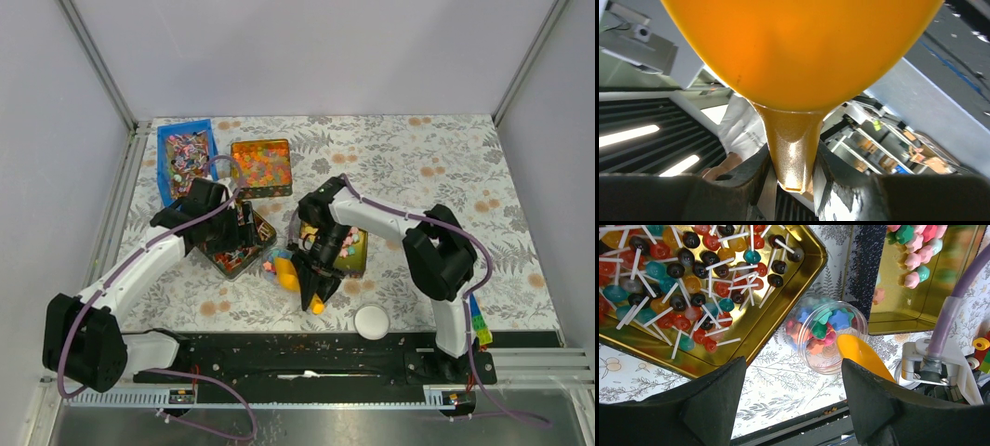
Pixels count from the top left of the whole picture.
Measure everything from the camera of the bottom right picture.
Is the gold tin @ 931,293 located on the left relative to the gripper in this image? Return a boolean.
false
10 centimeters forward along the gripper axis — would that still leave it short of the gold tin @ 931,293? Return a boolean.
true
